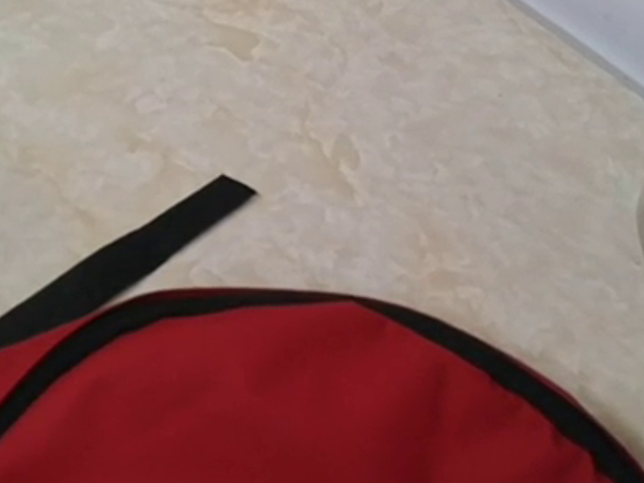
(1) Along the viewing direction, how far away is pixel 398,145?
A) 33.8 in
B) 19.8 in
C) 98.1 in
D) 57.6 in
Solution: B)
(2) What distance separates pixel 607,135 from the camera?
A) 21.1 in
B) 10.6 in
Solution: A)
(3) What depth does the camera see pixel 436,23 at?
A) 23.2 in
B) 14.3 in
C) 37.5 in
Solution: A)
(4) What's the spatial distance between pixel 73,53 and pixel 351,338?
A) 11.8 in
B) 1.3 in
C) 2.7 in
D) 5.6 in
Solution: A)
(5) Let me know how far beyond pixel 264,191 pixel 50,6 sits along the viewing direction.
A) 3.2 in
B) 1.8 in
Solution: A)
